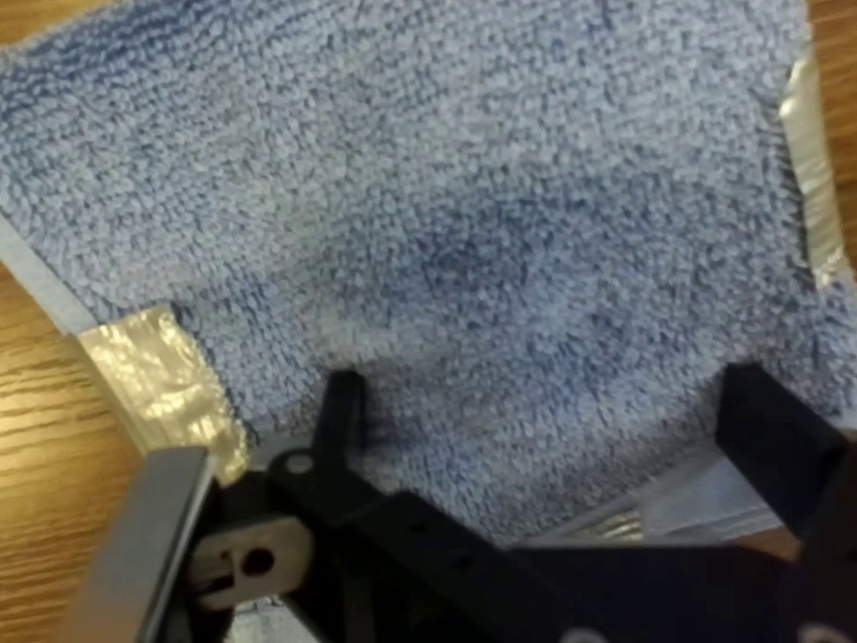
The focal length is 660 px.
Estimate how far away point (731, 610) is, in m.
0.083
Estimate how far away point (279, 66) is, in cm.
13.7
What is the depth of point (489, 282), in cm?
15.1
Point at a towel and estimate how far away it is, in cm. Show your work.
Position in the image: (444, 191)
Endpoints: (8, 267), (808, 267)
Span in the image = 808 - 8 = 800 px
True span ≈ 17.6 cm
Depth = focal length * true span / span in the image = 660 * 17.6 / 800 = 14.5 cm
